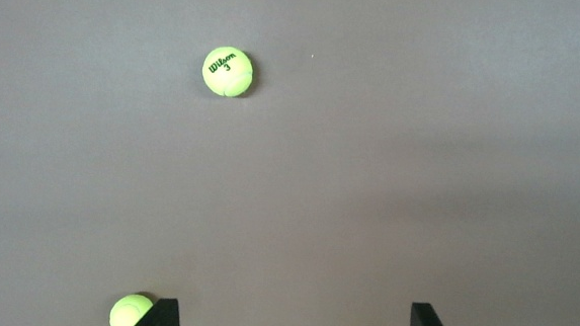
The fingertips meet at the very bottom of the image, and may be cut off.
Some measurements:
Relative to where the hand is now, is the ball at (228, 71) left or right?
=> left
Along the approach direction, how far is the ball at (228, 71) past the fingertips, in inches?
=> roughly 15.0 inches
